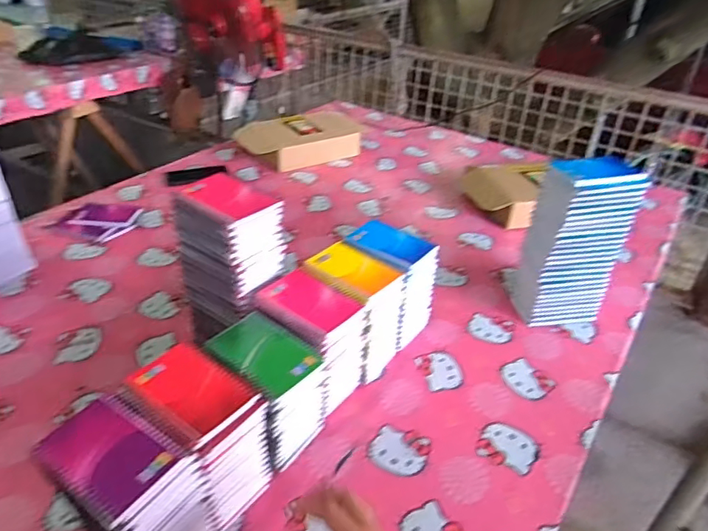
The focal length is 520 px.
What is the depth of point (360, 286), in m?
0.767
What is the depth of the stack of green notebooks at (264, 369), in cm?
68.3
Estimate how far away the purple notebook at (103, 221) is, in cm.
116.8
